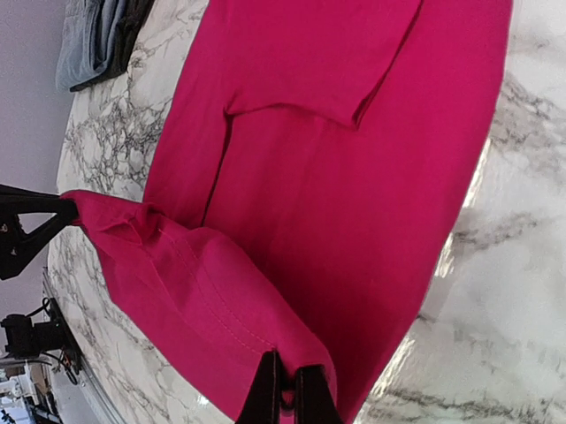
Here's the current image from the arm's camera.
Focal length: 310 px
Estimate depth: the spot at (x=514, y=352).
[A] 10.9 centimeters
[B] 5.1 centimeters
[A] 10.9 centimeters
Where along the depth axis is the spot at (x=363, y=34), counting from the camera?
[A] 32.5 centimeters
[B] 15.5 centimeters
[B] 15.5 centimeters
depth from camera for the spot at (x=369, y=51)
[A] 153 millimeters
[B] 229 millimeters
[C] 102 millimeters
[A] 153 millimeters
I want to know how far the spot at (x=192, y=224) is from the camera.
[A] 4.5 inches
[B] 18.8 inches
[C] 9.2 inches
[C] 9.2 inches
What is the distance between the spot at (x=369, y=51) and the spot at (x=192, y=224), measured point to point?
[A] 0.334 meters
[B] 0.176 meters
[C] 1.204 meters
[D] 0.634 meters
[B] 0.176 meters
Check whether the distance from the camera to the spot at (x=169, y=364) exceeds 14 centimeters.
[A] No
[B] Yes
[B] Yes
